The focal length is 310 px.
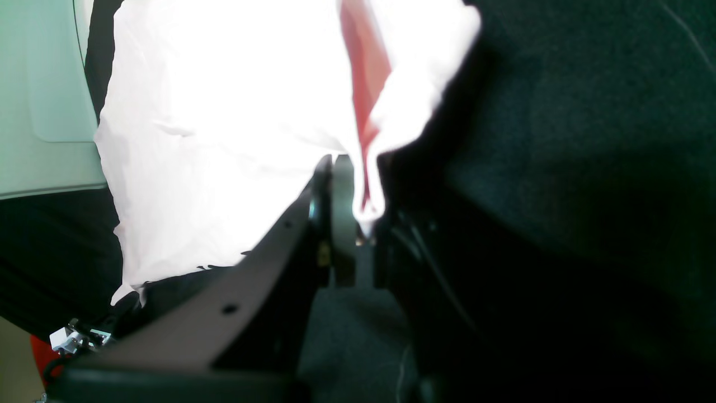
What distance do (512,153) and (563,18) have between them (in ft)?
0.143

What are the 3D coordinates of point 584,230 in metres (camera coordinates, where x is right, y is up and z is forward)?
(0.074, -0.010, 0.100)

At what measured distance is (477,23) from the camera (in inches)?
4.21

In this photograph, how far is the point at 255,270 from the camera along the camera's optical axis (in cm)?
6.7

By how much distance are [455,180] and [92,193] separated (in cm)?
77.5

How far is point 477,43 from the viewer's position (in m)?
0.110

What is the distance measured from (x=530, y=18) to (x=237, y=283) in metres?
0.118

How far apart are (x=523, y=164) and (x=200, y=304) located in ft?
0.351

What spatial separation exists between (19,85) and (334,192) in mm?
877

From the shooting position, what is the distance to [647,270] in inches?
3.59

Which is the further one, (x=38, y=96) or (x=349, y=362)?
(x=38, y=96)

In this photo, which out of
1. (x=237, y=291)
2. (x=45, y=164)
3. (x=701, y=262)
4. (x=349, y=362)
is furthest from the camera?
(x=45, y=164)

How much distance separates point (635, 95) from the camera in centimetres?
8.7

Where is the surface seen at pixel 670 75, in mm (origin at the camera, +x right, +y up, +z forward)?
(84, 34, 81)

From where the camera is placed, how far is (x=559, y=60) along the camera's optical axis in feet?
0.319

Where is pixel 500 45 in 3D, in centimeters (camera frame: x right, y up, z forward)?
(5.0, 5.5, 10.8)

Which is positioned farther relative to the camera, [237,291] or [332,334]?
[332,334]

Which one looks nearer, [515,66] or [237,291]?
[237,291]

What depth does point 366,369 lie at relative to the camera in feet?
0.592

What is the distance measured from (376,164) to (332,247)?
2.9cm

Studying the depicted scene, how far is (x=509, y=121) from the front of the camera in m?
0.110

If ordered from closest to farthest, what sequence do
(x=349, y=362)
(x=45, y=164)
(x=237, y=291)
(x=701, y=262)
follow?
1. (x=237, y=291)
2. (x=701, y=262)
3. (x=349, y=362)
4. (x=45, y=164)

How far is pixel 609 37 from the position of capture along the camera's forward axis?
0.290 feet
